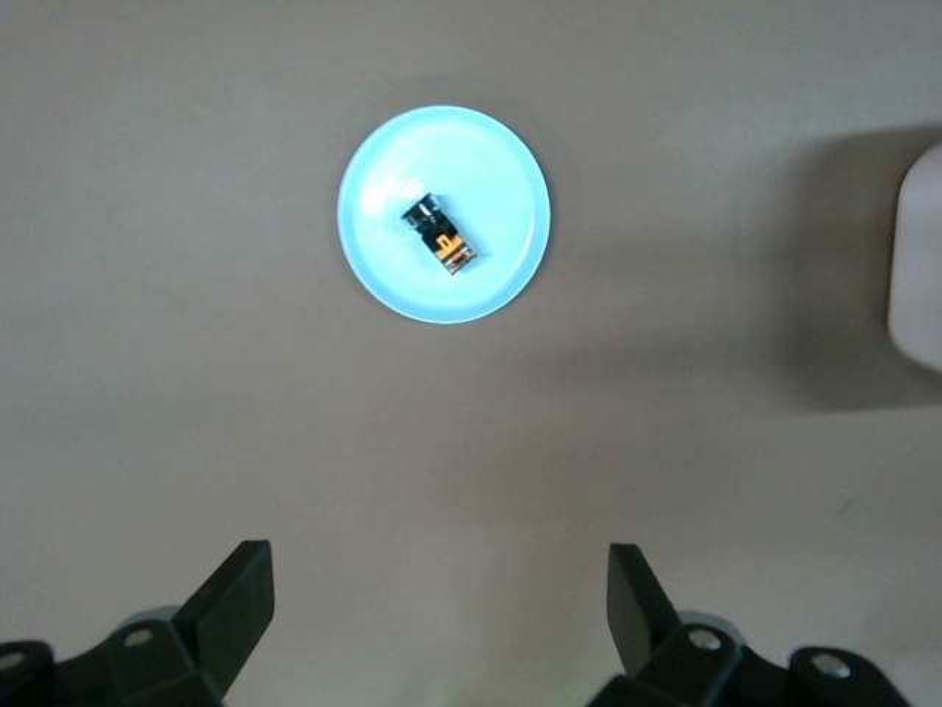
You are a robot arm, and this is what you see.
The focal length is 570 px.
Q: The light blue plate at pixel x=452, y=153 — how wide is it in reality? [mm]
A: 186 millimeters
